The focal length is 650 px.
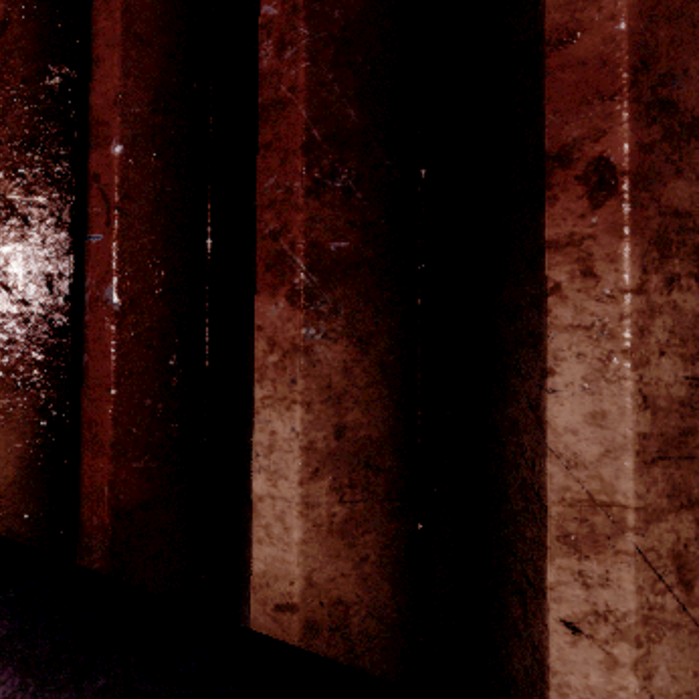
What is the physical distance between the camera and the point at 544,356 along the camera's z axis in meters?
0.94

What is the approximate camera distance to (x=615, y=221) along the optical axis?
0.89 meters

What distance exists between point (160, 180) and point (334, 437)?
2.29 ft

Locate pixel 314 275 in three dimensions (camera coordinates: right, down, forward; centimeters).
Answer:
(-7, -13, 113)

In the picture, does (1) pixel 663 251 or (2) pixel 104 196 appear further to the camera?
(2) pixel 104 196

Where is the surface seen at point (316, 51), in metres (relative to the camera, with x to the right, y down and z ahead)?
(-0.06, -0.53, 1.11)

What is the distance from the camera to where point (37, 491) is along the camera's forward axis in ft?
5.43

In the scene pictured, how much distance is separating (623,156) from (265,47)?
2.13 ft

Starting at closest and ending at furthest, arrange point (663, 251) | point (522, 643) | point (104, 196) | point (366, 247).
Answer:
point (663, 251), point (522, 643), point (366, 247), point (104, 196)

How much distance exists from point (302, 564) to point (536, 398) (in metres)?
0.49

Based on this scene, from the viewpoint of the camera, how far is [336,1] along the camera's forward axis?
1.12 metres

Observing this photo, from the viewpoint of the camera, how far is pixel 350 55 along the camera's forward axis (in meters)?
1.13

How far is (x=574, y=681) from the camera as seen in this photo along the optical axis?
932mm

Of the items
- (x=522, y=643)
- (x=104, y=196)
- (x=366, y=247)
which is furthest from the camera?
(x=104, y=196)

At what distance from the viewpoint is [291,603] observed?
115 centimetres

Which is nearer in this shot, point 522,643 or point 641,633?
point 641,633

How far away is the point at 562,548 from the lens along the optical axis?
933 millimetres

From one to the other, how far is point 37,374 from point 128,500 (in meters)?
0.51

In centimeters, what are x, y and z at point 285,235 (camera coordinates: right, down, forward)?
(-12, -21, 114)

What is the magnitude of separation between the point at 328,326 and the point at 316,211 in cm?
20

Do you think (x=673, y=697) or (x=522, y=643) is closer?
(x=673, y=697)

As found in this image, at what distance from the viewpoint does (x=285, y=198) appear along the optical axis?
1135 mm

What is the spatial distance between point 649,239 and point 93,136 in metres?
1.15
